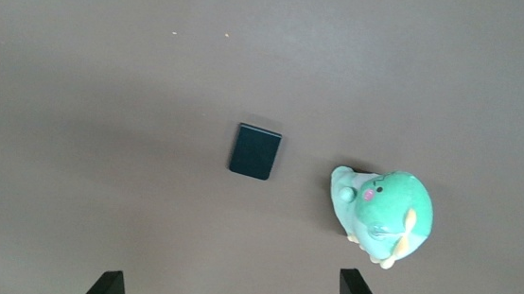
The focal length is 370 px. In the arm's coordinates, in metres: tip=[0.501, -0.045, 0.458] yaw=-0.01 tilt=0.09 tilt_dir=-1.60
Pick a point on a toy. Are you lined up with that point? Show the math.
Toy: at (383, 212)
Spot straight below the gripper: (247, 123)
Gap right in the image ~ 0.177 m
Gap up in the image ~ -0.093 m
Image right, in the arm's axes = (cos(yaw), sin(yaw)) = (cos(-0.01), sin(-0.01)) = (1.000, -0.010)
Image up, in the arm's axes = (-sin(yaw), cos(yaw)) = (0.010, 1.000)
Move = gap right * image right + gap up * image up = 0.177 * (1.000, -0.010) + (-0.093) * (0.010, 1.000) = (0.176, -0.095) m
New position = tip + move = (0.501, -0.045) + (0.176, -0.095) = (0.677, -0.140) m
Length of the move = sqrt(0.176**2 + (-0.095)**2) = 0.200 m
Lined up (within 0.02 m)? 0.200 >= 0.02, so no
